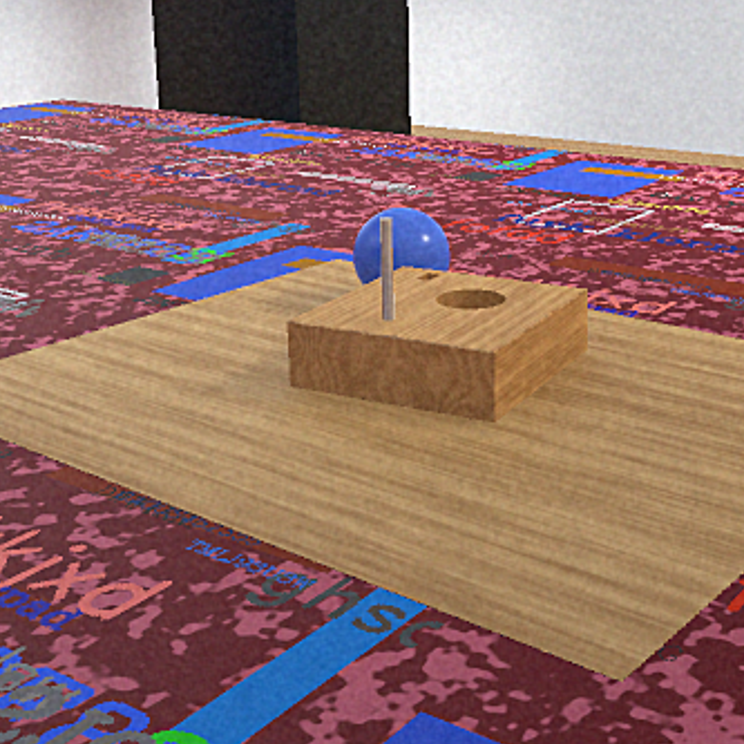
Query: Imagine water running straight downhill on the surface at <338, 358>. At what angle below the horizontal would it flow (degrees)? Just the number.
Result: 90
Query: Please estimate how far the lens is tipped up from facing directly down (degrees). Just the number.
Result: 70
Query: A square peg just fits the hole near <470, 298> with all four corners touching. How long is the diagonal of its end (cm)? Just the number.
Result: 2.5
